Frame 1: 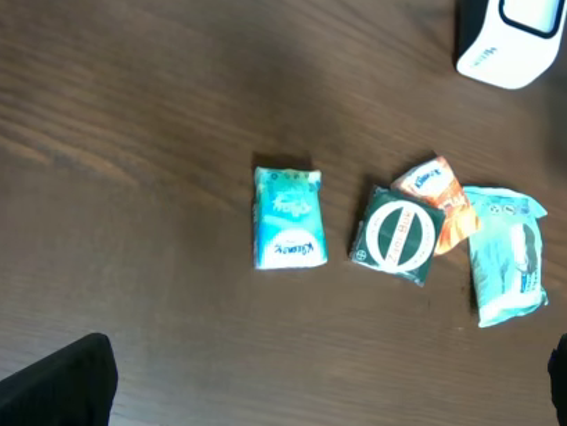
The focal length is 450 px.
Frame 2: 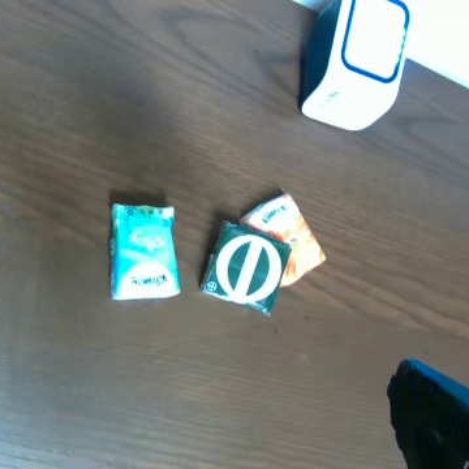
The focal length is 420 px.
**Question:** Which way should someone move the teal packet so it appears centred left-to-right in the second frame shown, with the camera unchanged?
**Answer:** right

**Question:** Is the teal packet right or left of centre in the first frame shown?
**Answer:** right

